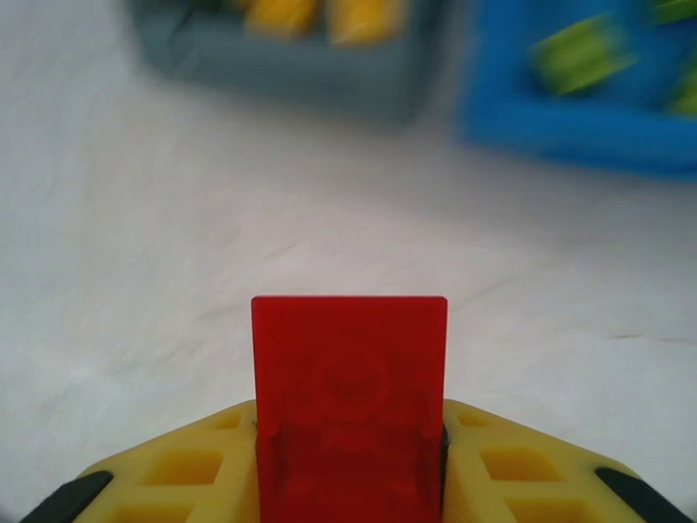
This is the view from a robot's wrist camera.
(1) Estimate how far from the lens the surface at [115, 22] is. Report lengths in m.
Solution: 0.296m or so.
(2) Which of the surface at [196, 40] and the surface at [428, 427] is at the front, depth-wise?
Solution: The surface at [428, 427] is in front.
(3) Find the depth of the surface at [234, 31]. Report lengths in m.
Solution: The camera is 0.212m from the surface at [234, 31].
